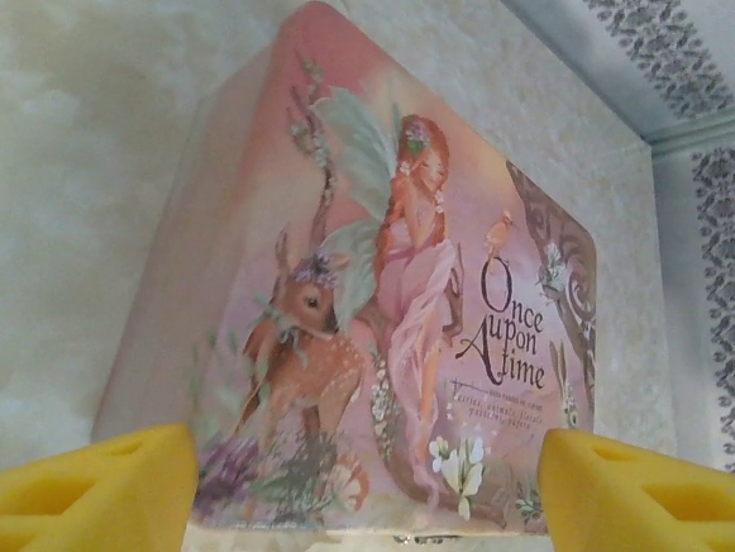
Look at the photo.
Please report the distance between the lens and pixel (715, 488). roughly 0.070 m
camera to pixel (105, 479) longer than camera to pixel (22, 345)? no
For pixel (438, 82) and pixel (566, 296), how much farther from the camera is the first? roughly 0.090 m
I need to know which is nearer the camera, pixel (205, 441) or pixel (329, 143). pixel (205, 441)
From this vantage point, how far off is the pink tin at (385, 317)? roughly 0.182 m
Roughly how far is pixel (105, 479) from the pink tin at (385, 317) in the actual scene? roughly 0.121 m
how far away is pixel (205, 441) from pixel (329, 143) roughly 0.104 m
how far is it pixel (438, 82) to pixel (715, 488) roughly 0.350 m
